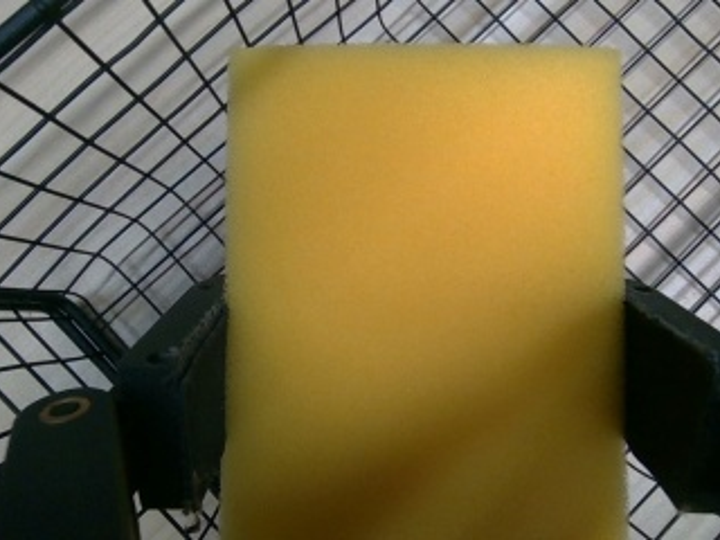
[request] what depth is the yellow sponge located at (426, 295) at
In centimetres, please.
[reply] 7.7 centimetres
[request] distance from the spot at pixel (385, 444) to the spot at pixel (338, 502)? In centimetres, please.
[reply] 1.2 centimetres
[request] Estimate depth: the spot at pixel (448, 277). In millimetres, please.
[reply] 77 millimetres
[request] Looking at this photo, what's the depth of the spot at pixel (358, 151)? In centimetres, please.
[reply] 7.7 centimetres
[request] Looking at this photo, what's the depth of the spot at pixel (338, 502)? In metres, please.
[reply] 0.077 metres
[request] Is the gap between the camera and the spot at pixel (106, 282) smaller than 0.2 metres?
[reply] yes
